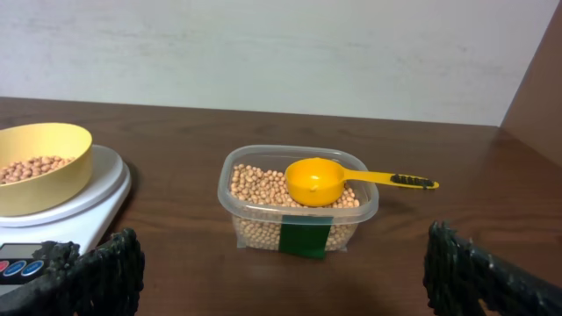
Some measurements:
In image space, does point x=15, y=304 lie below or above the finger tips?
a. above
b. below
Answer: b. below
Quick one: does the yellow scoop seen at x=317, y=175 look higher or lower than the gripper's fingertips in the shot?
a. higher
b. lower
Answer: a. higher
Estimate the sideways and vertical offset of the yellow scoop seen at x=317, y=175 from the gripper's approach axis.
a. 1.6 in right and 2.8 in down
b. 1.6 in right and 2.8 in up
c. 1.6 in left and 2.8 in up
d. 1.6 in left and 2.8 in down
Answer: a. 1.6 in right and 2.8 in down
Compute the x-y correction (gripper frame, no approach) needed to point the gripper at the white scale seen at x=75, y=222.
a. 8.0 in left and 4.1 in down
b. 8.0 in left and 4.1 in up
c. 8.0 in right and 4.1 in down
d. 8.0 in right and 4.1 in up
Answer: a. 8.0 in left and 4.1 in down
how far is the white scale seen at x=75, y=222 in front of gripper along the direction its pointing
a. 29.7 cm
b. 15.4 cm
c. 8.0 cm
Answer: b. 15.4 cm
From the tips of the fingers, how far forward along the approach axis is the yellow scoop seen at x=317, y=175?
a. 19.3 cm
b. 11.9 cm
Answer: a. 19.3 cm
